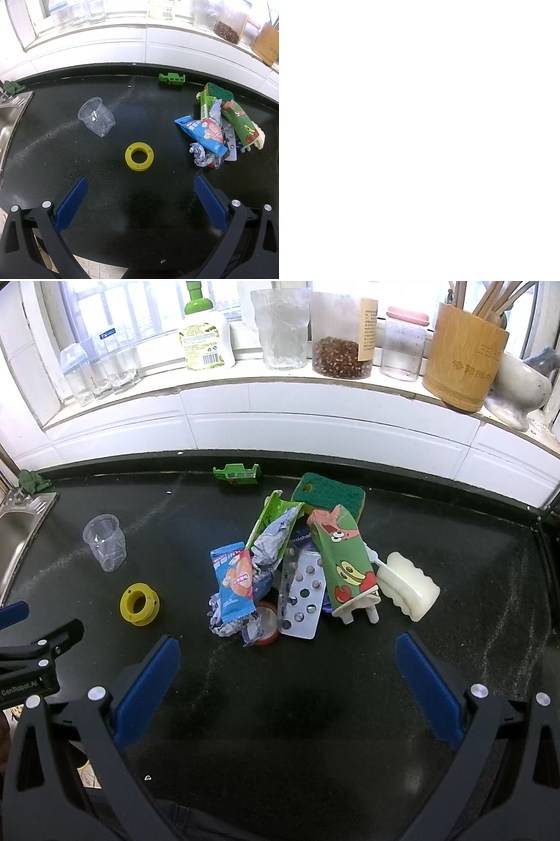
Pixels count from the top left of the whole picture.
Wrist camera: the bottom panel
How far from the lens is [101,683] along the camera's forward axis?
277mm

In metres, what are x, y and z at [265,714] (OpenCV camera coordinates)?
(-0.017, 0.170, 0.260)

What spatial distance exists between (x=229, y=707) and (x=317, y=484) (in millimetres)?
320

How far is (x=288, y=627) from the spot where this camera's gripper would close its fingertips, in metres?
0.173

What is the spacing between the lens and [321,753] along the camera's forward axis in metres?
0.231

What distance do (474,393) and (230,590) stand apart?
0.389 metres

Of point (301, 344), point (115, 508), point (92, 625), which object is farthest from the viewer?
point (115, 508)

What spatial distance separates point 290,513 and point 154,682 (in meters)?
0.269

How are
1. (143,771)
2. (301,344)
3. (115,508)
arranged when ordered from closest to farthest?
(143,771) < (301,344) < (115,508)

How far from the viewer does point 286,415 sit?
34.3 centimetres

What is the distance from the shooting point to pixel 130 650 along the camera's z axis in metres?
0.300

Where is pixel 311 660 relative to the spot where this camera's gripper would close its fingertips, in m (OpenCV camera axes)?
(0.030, 0.074, 0.158)

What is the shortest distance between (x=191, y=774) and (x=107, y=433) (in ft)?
1.941

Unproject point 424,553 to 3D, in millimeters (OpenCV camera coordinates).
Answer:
(204, -11, 336)

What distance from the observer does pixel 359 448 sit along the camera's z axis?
364 mm

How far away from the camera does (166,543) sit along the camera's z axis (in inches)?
15.17

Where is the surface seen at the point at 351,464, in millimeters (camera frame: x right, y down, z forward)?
(109, -148, 378)

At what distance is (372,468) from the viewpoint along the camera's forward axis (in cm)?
37.2

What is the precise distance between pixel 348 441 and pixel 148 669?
1.247 ft

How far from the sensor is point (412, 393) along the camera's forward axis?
0.263m

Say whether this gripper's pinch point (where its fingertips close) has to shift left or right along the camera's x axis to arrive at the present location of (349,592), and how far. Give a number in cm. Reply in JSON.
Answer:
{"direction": "right", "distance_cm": 6.8}

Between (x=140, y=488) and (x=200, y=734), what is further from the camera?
(x=140, y=488)

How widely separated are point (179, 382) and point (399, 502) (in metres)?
0.396

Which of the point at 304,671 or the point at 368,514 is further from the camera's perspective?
the point at 368,514

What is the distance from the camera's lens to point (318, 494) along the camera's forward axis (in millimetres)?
367

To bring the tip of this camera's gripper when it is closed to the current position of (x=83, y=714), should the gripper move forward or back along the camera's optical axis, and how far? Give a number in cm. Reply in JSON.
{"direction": "back", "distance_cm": 7.5}

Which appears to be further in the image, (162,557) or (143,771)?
(162,557)
